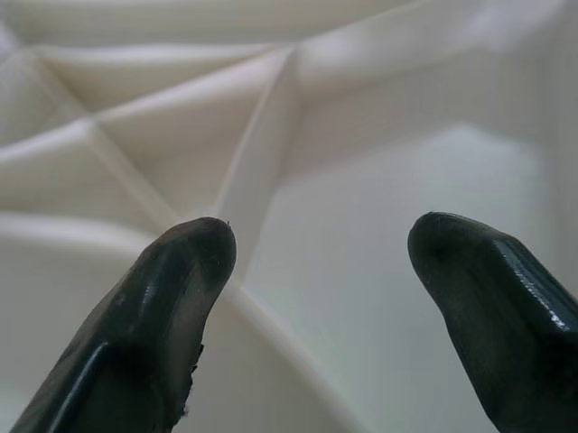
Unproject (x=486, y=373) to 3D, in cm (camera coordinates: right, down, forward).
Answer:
(3.6, 3.0, 6.9)

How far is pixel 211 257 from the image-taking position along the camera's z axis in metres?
0.088

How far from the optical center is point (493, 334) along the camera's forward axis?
0.067 metres

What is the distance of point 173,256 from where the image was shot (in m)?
0.071

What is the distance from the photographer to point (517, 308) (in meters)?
0.061

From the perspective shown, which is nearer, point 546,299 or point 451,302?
point 546,299

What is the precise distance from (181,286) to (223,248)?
29mm

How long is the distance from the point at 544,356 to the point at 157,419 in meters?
0.063

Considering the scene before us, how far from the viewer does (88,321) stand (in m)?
0.060

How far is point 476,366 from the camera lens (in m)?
0.072

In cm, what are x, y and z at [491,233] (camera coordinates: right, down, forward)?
(3.9, 0.3, 7.2)

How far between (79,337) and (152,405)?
0.053 ft

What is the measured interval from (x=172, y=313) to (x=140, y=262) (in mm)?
13

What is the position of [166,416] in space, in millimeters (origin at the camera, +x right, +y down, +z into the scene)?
(-22, 35, 64)

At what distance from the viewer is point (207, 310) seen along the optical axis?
9.0 cm

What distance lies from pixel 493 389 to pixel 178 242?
66 mm

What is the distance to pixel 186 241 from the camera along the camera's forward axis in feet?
0.255

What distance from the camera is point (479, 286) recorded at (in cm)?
7.1

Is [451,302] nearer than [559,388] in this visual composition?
No
